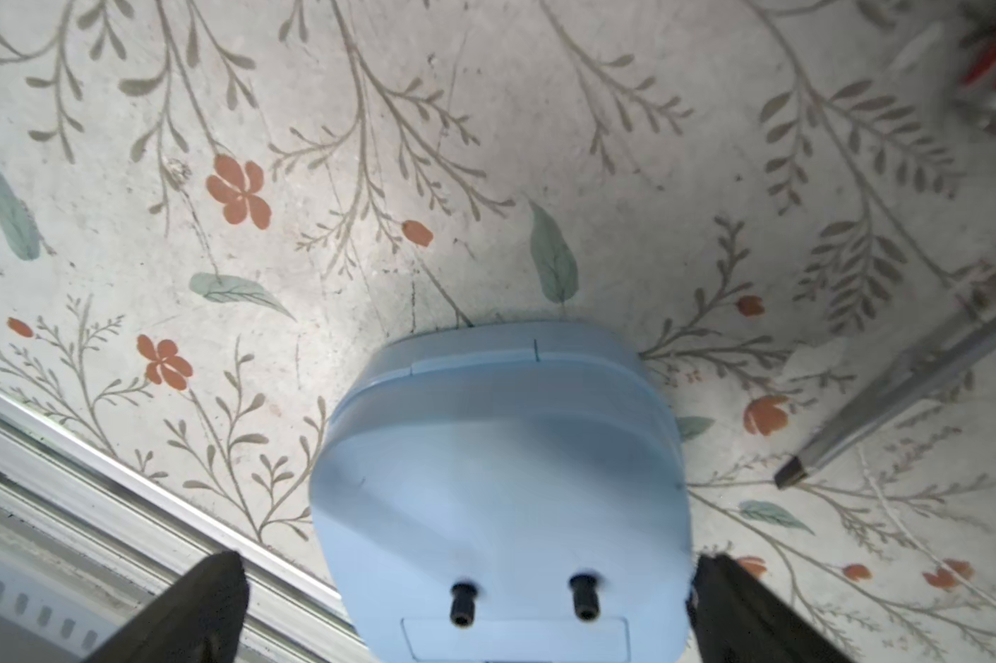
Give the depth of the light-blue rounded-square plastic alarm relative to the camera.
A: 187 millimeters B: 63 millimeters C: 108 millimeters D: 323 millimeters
C: 108 millimeters
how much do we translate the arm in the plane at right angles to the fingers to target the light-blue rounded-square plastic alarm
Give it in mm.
6 millimeters to the right, 3 millimeters up
